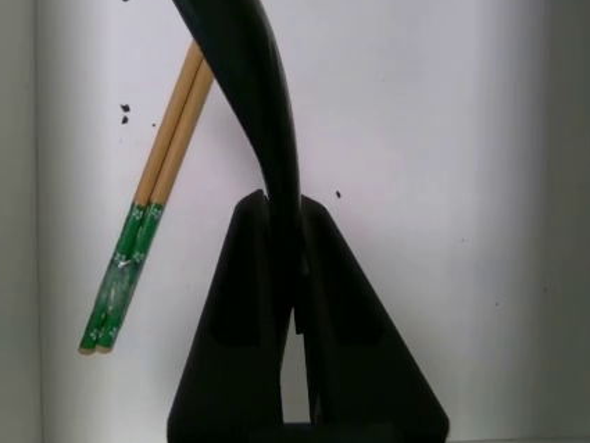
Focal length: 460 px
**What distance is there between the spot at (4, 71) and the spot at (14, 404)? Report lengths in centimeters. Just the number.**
13.5

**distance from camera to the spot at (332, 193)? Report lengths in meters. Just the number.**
0.210

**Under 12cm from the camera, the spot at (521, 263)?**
No

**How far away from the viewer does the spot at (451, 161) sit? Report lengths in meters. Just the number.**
0.214

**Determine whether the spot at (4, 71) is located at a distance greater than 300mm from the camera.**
No

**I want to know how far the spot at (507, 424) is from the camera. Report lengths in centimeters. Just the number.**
22.4

